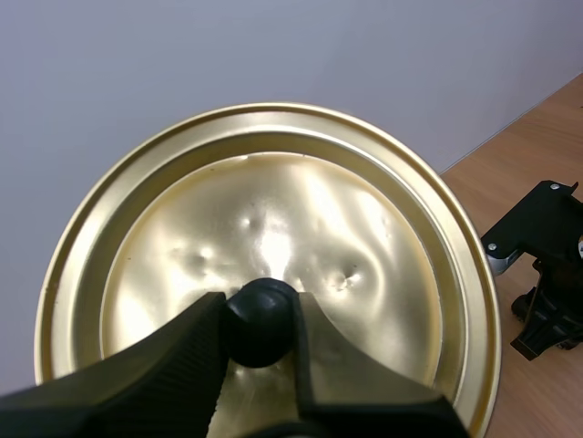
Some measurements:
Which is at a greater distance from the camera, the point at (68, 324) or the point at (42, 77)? the point at (42, 77)
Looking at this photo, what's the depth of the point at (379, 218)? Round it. about 6 inches
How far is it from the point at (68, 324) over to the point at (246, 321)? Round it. about 3 inches
